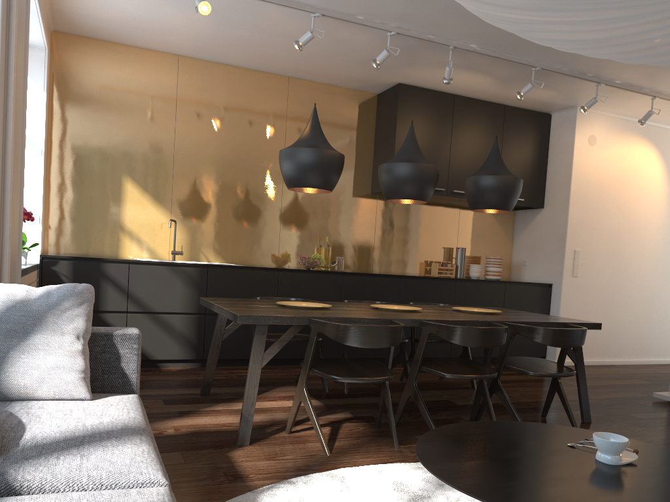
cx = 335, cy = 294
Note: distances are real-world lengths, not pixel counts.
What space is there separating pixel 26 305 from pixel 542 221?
5755 millimetres

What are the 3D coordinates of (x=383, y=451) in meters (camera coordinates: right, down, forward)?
(0.26, 0.82, 3.03)

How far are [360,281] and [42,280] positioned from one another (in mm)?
2694

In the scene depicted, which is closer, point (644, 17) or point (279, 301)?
point (644, 17)

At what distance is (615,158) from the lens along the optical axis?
641 centimetres

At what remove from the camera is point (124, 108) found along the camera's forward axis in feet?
17.0

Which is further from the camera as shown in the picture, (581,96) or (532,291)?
(532,291)

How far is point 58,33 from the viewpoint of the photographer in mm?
4947

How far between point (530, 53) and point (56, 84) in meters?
4.01

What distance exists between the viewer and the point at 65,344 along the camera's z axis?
2047 millimetres

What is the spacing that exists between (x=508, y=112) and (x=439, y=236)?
4.97 ft

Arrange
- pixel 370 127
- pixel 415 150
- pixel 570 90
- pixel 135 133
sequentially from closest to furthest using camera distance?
pixel 415 150 < pixel 135 133 < pixel 570 90 < pixel 370 127

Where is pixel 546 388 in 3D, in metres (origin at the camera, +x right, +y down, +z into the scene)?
(1.82, 0.81, 5.00)

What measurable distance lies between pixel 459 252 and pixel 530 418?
9.58 feet

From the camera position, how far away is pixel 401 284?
5642 mm

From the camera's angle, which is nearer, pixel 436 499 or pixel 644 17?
pixel 644 17

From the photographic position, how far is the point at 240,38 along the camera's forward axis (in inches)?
190

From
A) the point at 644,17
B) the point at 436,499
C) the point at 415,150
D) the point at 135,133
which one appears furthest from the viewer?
the point at 135,133

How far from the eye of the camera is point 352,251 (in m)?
6.18

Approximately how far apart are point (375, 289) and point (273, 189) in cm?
145

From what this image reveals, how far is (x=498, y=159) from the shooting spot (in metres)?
4.10

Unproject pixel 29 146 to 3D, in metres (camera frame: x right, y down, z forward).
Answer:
(-2.38, -1.15, 4.51)

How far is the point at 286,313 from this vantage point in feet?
10.4
